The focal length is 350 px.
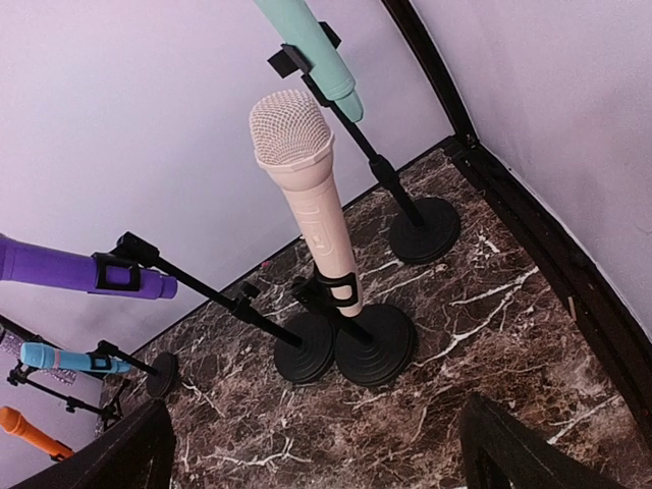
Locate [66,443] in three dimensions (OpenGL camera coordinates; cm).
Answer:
(-70.5, -56.0, -70.0)

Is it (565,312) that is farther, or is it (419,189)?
(419,189)

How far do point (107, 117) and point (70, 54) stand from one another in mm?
124

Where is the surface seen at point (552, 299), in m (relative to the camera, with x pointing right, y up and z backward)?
(0.260, -0.059, -0.322)

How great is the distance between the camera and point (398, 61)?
489 mm

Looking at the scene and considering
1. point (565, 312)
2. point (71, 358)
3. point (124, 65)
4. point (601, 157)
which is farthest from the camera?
point (71, 358)

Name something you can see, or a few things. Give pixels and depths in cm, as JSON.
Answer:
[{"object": "pink microphone", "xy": [311, 193], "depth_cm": 22.1}]

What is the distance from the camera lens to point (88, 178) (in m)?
0.53

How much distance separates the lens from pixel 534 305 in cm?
33.4

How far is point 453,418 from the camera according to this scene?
0.32 meters

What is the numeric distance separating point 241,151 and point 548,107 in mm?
451

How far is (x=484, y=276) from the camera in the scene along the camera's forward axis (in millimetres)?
394

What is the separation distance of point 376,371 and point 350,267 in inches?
6.81

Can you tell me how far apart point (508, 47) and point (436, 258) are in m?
0.28

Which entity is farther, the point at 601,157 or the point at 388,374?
the point at 388,374

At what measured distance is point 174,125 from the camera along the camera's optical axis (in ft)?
1.65

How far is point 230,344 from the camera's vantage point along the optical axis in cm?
61.2

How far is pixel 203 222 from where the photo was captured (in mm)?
636
